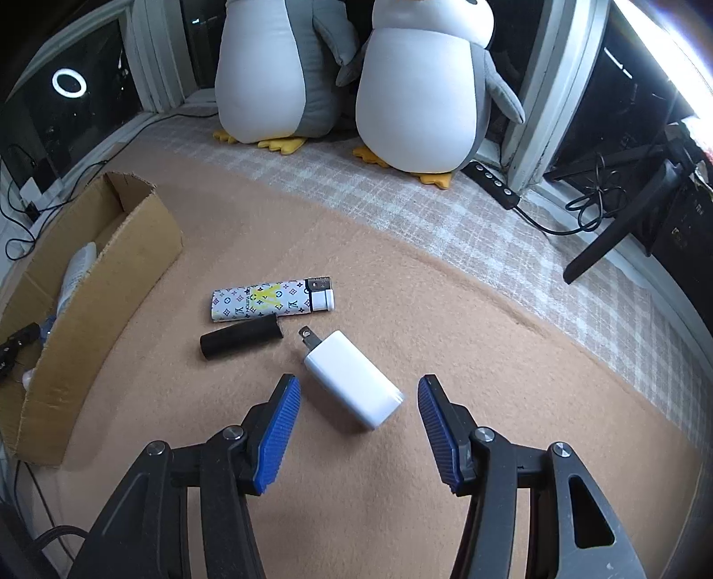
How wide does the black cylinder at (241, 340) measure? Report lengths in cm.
1.6 cm or so.
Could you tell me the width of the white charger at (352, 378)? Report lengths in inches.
Approximately 1.0 in.
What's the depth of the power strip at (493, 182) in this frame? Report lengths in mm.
Somewhere near 238 mm.
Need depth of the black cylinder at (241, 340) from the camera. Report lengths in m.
The camera is 0.152 m from the black cylinder at (241, 340).
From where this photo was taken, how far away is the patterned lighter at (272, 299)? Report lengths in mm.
166 mm.
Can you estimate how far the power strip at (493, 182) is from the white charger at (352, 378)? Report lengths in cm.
Straight line: 24.5 cm.
